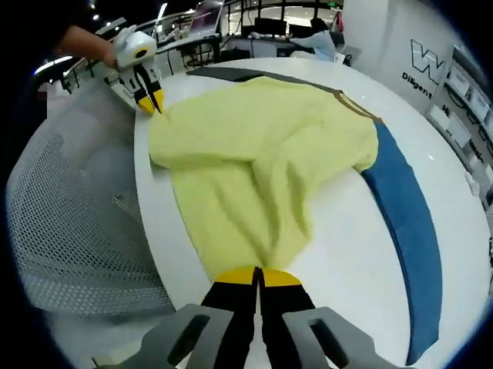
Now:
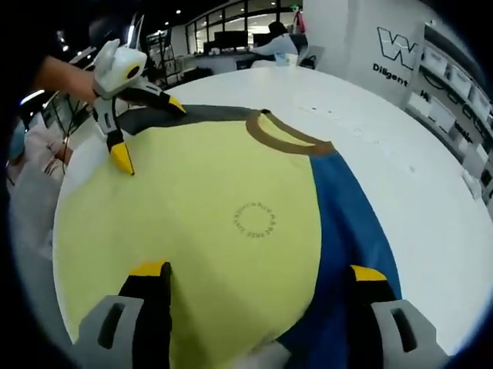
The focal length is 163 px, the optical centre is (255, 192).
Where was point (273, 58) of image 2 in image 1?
[312, 51]
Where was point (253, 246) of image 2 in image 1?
[363, 143]
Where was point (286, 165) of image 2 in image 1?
[363, 120]
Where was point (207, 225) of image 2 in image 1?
[341, 131]
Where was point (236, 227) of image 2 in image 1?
[354, 135]
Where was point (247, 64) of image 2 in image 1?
[286, 52]
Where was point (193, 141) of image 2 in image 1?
[308, 95]
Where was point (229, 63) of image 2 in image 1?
[269, 49]
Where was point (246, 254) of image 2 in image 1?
[362, 145]
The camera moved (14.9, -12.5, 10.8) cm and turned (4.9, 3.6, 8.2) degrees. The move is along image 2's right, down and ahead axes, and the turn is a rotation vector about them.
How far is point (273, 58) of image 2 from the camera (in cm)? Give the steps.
Same point in image 1: (312, 51)
Lens distortion: too large to triangulate
Estimated depth ≈ 143.1 cm
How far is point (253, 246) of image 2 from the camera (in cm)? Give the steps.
Same point in image 1: (363, 143)
Lens distortion: too large to triangulate
Estimated depth ≈ 12.1 cm
